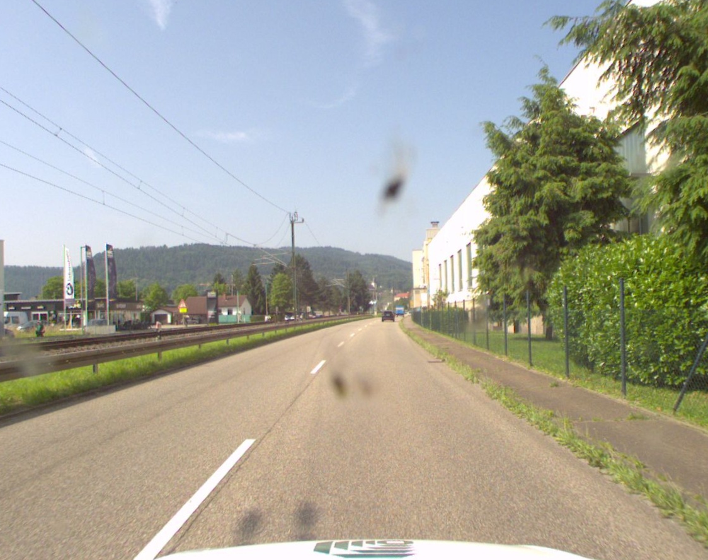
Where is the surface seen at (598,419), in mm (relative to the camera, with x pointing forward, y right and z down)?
(7770, 3141, 1776)

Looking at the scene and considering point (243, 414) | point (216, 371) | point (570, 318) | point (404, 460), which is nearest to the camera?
point (404, 460)

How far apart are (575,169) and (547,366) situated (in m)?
7.61

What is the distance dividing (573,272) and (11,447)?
1022cm

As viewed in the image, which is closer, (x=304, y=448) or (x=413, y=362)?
(x=304, y=448)

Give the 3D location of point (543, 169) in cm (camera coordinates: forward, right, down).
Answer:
(1916, 589, -335)

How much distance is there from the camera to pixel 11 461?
6238 mm

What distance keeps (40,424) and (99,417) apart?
0.78 meters

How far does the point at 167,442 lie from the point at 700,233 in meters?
6.99

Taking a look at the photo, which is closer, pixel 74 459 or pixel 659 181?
pixel 74 459

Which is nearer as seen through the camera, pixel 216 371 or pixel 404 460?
pixel 404 460

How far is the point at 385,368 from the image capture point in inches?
649

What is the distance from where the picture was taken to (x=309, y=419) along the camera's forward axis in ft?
28.5

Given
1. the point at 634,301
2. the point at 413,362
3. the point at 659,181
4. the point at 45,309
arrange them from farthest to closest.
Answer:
the point at 45,309
the point at 413,362
the point at 634,301
the point at 659,181

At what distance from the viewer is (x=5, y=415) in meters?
8.68

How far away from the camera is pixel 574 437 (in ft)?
22.2

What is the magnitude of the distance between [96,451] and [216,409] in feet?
9.97

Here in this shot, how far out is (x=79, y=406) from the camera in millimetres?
10064

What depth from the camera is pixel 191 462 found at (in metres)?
6.17

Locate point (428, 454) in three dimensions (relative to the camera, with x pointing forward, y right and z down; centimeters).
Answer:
(644, 79, 185)

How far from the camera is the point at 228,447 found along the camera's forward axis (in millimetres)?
6897

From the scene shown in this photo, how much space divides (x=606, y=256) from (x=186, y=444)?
8350mm

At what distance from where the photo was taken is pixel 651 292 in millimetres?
9684
